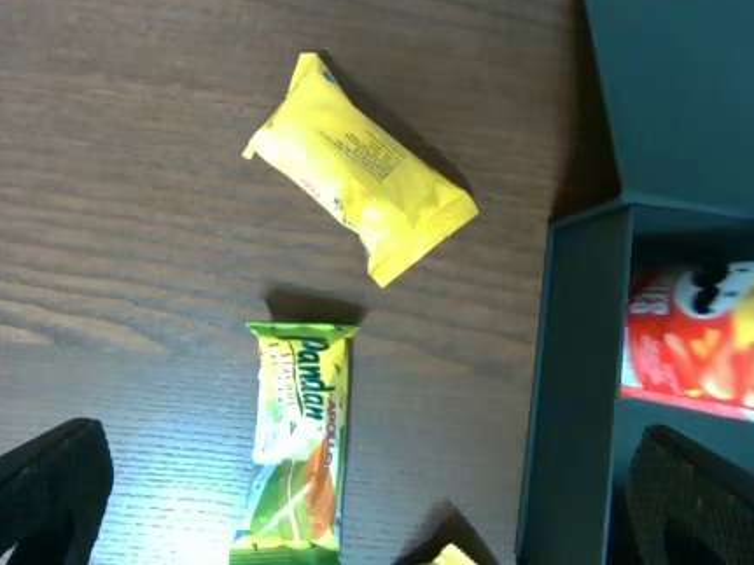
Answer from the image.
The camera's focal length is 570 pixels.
To give the yellow Apollo packet located at x=387, y=196 more sideways clearance from the can located at x=753, y=336, which way should the yellow Apollo packet located at x=387, y=196 be slid in the image, right or left?
Options: right | left
Answer: left
Which way, right or left, should a helper shove the can located at x=753, y=336, as seen by the camera, so the gap between it and the gripper shrinks?
Options: left | right
Answer: left
If the photo were rotated 90 degrees clockwise, which would be further left: the green packet located at x=289, y=527 or the can located at x=753, y=336?
Options: the green packet | the can
Answer: the green packet
When handing tools across in bottom-to-top image order, which of the can located at x=753, y=336 or the green packet located at x=289, y=527 passes over last?
Options: the green packet | the can
Answer: the can
